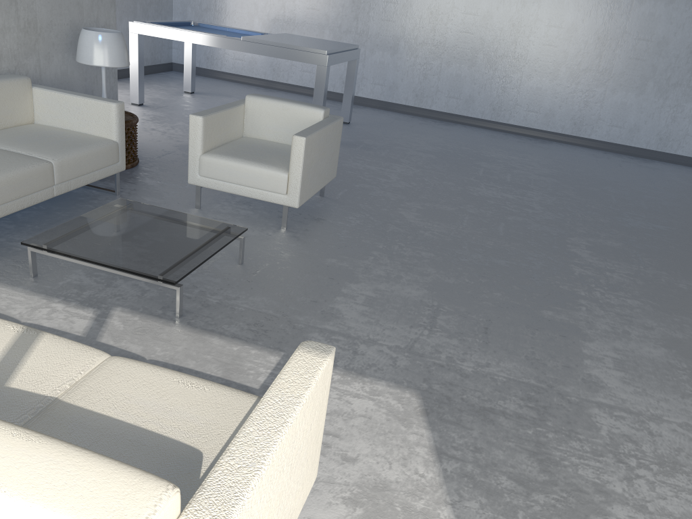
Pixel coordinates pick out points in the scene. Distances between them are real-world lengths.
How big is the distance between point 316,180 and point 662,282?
2.27 meters

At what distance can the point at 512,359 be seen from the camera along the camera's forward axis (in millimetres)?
2685

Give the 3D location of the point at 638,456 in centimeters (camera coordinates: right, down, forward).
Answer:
(107, 72, 219)

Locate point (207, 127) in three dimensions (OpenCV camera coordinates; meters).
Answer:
(-0.85, -0.81, 3.67)

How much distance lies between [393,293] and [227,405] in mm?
1663

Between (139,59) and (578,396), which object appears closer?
(578,396)

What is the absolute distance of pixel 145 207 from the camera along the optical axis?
128 inches

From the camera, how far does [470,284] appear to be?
334 cm

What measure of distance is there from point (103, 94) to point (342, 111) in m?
3.09

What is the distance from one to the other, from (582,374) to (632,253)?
1.86 m

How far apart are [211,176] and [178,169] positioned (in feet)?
3.12

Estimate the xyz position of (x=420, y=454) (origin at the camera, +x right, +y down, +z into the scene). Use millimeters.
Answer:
(255, 665, 2045)

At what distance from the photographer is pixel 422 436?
2133 millimetres

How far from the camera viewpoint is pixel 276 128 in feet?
13.5

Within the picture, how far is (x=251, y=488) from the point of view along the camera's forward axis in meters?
1.06

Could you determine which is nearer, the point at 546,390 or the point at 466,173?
the point at 546,390

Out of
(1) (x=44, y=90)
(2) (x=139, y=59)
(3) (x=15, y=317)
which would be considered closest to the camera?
(3) (x=15, y=317)

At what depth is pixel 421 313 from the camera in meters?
2.96

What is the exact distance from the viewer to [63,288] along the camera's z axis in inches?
108

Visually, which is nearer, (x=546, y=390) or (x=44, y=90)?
(x=546, y=390)

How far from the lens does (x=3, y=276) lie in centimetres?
276

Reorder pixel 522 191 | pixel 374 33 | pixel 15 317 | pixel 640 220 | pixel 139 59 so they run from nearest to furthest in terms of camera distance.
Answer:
pixel 15 317
pixel 640 220
pixel 522 191
pixel 139 59
pixel 374 33

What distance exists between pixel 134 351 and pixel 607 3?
6725mm
